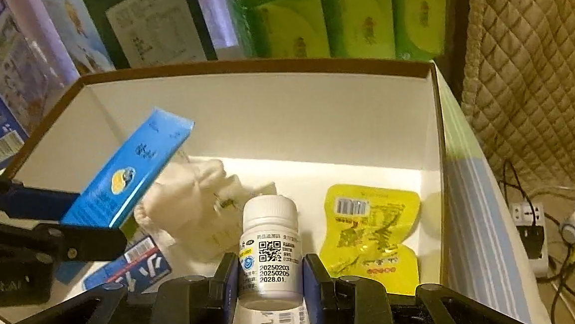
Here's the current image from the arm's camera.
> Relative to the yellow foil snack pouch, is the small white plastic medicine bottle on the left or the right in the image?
Left.
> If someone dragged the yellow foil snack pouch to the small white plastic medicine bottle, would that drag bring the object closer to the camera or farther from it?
Closer.
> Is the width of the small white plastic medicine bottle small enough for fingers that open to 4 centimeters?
Yes.
